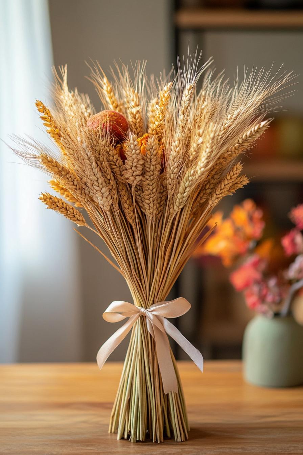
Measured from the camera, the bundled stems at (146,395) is 72 centimetres away.
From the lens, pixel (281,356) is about 89 centimetres away.
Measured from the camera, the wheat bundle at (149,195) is 70 centimetres away.
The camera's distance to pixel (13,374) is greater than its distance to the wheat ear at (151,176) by 26 centimetres.
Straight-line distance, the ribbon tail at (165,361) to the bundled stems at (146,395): 4 centimetres.
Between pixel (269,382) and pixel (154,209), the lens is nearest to pixel (154,209).
